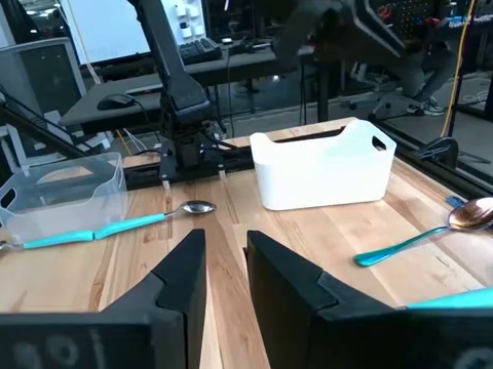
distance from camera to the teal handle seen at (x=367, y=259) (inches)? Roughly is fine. Somewhere near 15 inches.
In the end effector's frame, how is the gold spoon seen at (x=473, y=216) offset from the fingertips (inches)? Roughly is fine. The gripper should go 12 inches right, 5 inches down and 10 inches forward.
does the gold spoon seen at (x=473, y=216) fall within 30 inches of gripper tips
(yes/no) Yes
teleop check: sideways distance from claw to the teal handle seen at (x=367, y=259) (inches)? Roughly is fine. Estimate: 7 inches right.
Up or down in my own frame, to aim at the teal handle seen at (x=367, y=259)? Down, in its own frame.
